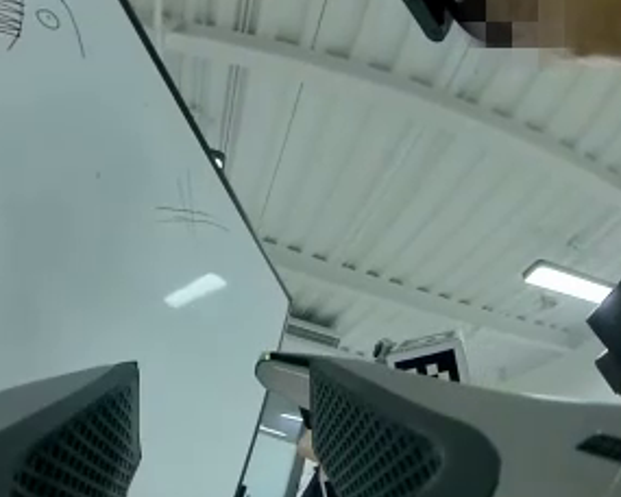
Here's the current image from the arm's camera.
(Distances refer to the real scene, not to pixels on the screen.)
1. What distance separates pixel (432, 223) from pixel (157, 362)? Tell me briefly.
The distance is about 2.21m.
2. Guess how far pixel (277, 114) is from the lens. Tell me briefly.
I'd estimate 1.82m.
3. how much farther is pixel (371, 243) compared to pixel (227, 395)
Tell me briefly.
Depth difference is 1.93m.
